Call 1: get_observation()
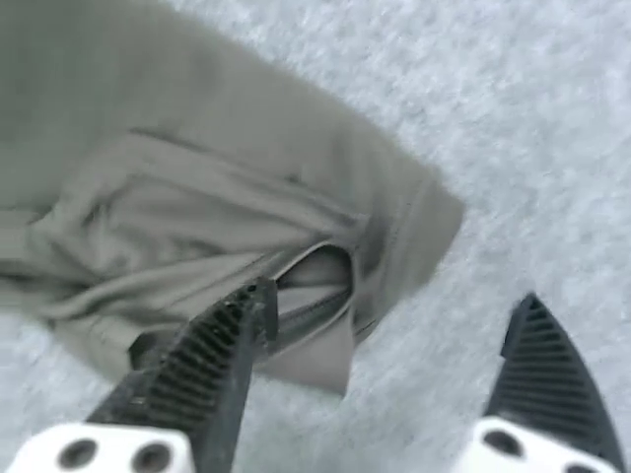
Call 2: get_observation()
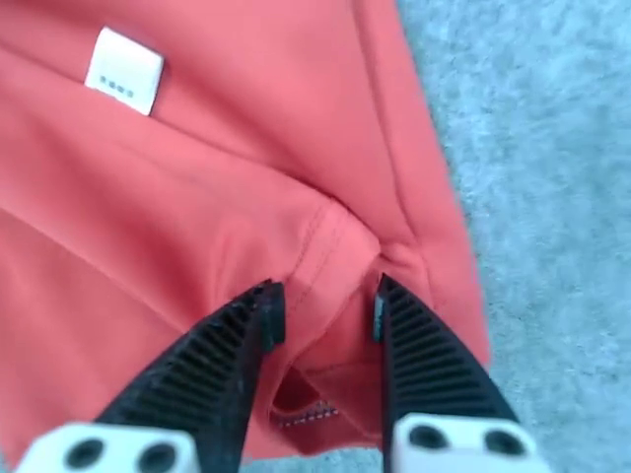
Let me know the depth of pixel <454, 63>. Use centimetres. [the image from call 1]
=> Pixel <454, 63> sits about 21 cm away.
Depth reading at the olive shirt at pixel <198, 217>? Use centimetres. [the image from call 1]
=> 19 cm, roughly.
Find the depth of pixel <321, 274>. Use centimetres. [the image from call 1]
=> The camera is 20 cm from pixel <321, 274>.
